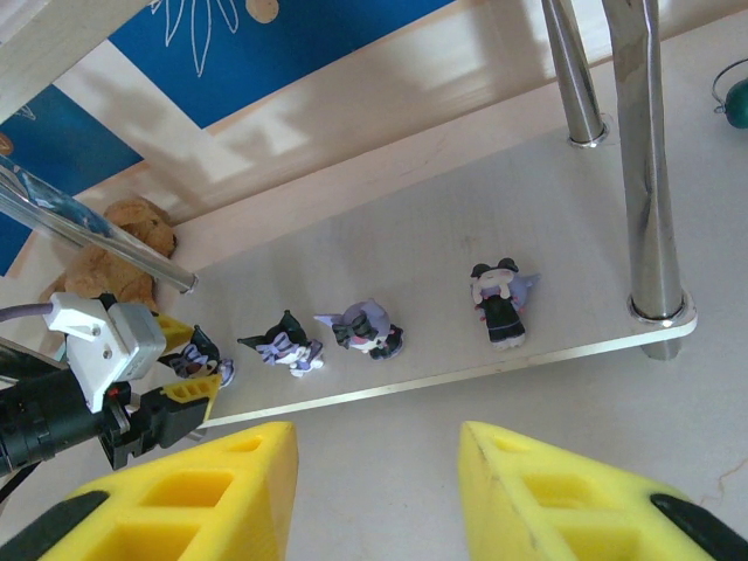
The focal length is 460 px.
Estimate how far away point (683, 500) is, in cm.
6.3
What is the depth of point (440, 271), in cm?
37.5
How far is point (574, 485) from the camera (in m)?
0.071
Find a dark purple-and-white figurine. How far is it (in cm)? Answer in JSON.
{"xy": [365, 327], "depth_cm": 31.9}
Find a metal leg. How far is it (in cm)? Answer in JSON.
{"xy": [588, 129], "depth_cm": 35.4}
